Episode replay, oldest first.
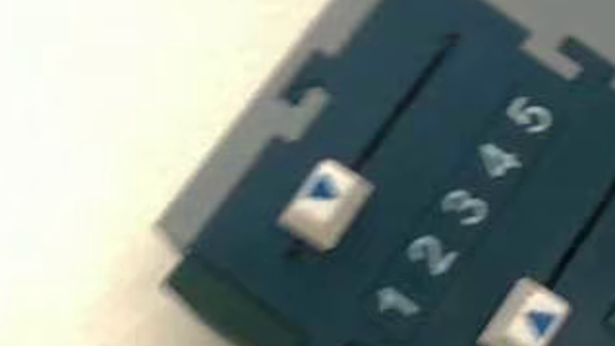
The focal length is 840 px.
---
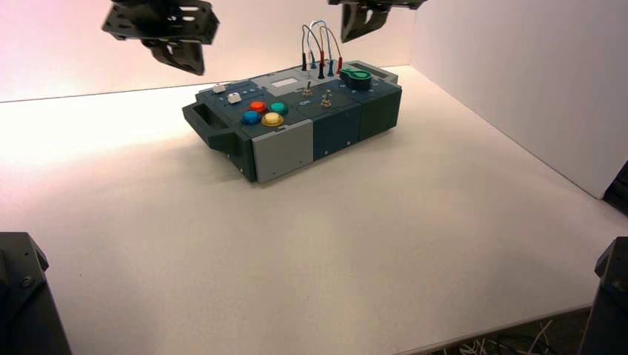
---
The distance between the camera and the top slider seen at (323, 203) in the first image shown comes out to 7.6 in.
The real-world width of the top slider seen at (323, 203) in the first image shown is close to 0.6 in.
